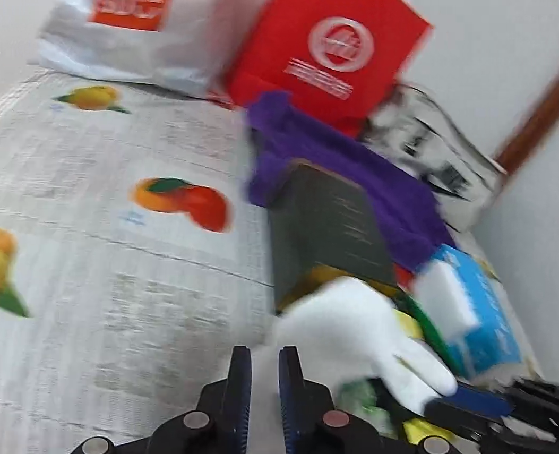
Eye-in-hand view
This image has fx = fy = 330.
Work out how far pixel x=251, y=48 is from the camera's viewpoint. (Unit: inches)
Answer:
Depth: 16.3 in.
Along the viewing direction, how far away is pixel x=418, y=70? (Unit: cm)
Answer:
Pixel x=418, y=70 sits about 57.9 cm away.
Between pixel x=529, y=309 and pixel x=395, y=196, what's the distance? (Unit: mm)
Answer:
Roughly 509 mm in a straight line.
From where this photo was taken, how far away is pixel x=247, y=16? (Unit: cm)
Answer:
The depth is 42.5 cm.
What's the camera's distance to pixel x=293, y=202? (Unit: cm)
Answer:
24.0 cm from the camera.
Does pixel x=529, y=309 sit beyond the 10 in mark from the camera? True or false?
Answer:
True
